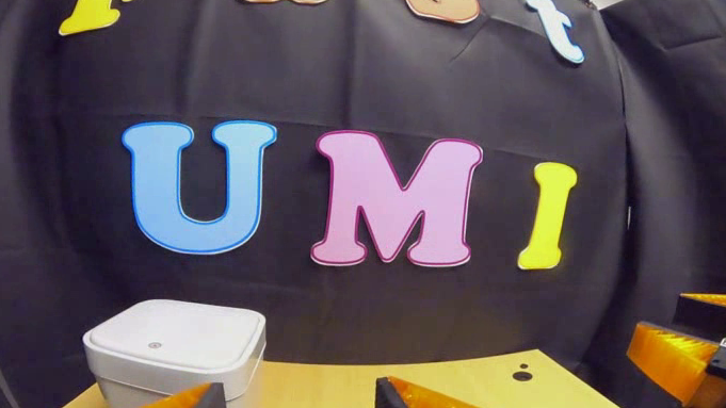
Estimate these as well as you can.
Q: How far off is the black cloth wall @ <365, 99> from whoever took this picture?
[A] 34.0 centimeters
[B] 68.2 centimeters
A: B
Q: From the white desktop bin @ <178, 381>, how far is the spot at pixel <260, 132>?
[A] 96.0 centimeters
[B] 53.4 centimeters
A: B
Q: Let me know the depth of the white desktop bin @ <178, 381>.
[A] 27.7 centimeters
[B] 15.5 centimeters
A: A
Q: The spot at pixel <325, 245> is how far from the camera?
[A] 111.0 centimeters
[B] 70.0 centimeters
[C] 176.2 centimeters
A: B
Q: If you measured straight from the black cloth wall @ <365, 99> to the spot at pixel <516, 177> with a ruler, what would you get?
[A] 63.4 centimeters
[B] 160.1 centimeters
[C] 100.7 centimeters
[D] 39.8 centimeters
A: D
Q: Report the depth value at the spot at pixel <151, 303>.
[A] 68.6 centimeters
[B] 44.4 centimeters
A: B
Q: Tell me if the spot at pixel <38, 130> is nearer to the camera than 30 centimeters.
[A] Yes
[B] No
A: B
